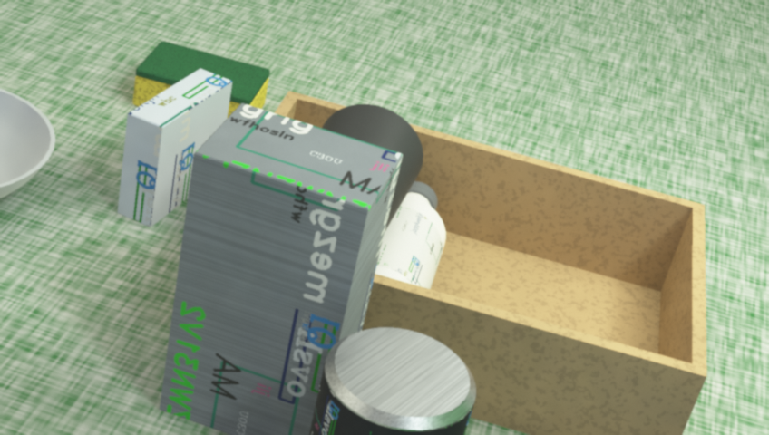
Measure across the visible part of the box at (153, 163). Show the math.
True span: about 11.5 cm
Edge pixels: (128, 216), (200, 69)
Span in pixels = sqrt((200 - 128)^2 + (216 - 69)^2) = 164 px
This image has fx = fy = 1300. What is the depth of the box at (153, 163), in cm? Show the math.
Depth = focal length * true span / span in pixels = 1300 * 11.5 / 164 = 91.2 cm
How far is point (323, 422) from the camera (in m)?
0.615
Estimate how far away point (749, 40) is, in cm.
138.6
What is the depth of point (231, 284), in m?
0.668
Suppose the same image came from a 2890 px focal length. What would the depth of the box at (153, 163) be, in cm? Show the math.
Depth = focal length * true span / span in pixels = 2890 * 11.5 / 164 = 202.7 cm
